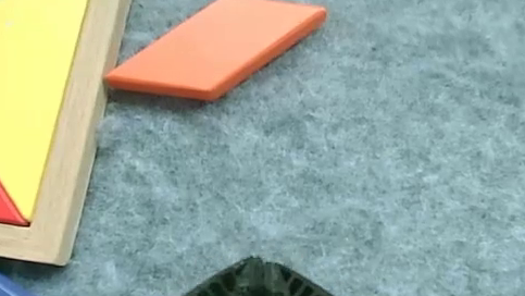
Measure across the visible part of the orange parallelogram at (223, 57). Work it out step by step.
True size ≈ 2.7 cm
Edge pixels: (194, 14), (240, 81)
Apparent size = sqrt((240 - 194)^2 + (81 - 14)^2) = 81 px
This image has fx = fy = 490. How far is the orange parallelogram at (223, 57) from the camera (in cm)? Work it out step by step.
Distance = focal length * true size / apparent size = 490 * 2.7 / 81 = 16.3 cm
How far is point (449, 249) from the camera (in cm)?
15.6
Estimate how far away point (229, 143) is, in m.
0.161
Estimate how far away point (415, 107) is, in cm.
16.6
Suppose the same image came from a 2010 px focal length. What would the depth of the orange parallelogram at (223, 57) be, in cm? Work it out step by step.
Distance = focal length * true size / apparent size = 2010 * 2.7 / 81 = 67.0 cm
